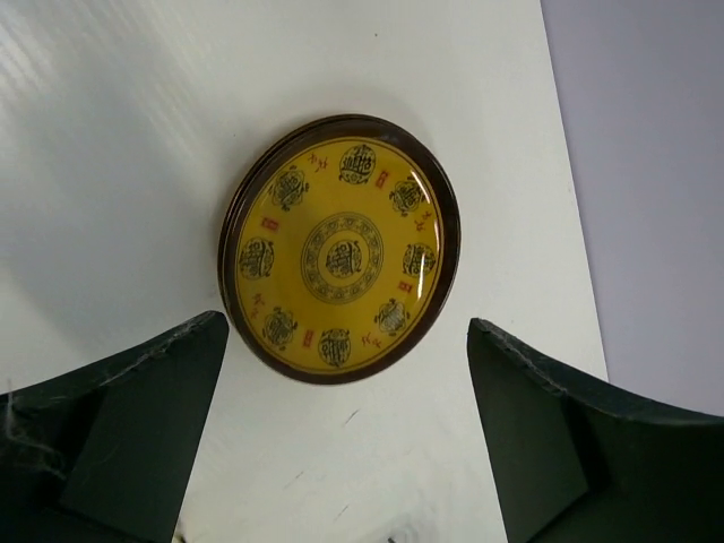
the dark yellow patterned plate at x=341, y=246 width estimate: 15.0 centimeters
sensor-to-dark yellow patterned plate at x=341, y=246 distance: 25.9 centimeters
